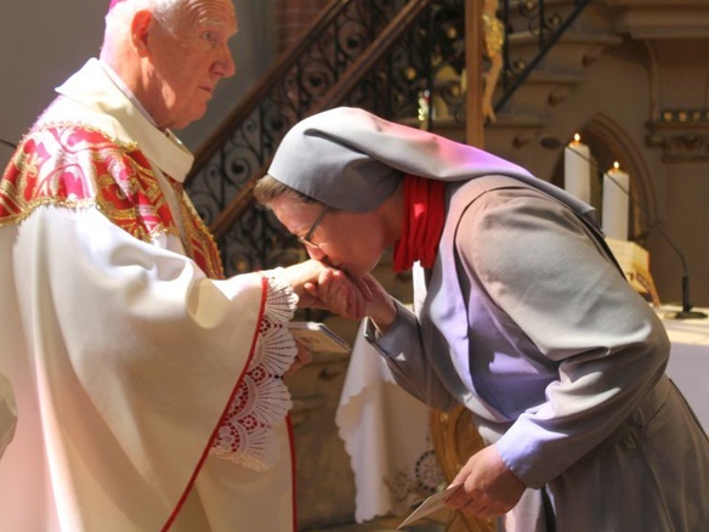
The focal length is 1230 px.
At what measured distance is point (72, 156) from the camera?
2.96 m

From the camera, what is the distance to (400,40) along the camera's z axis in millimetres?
6933

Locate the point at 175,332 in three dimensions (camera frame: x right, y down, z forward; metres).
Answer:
(-0.39, 0.15, 2.74)

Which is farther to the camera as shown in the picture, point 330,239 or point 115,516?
point 115,516

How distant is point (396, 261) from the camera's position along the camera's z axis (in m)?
2.28

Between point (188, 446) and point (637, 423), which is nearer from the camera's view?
point (637, 423)

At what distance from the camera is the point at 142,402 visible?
109 inches

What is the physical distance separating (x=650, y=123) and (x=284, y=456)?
18.2ft

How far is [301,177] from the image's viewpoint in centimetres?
221

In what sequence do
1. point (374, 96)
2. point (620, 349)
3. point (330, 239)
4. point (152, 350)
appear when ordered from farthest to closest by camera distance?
point (374, 96)
point (152, 350)
point (330, 239)
point (620, 349)

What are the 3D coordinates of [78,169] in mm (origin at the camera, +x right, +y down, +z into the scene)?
(-651, -228, 2930)

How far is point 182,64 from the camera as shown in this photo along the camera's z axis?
3121 mm

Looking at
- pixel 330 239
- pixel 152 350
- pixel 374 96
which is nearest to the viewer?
pixel 330 239

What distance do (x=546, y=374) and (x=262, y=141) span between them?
5.32 meters

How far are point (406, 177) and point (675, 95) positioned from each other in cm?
614

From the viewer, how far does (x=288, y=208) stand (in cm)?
226

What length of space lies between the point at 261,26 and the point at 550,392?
6585 millimetres

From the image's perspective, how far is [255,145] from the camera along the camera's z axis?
26.5 feet

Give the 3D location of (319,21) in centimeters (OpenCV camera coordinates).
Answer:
(-21, -146, 738)

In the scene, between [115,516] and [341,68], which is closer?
[115,516]

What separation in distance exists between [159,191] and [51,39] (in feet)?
13.1

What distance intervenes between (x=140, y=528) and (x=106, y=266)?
1.96 feet

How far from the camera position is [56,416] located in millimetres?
2832
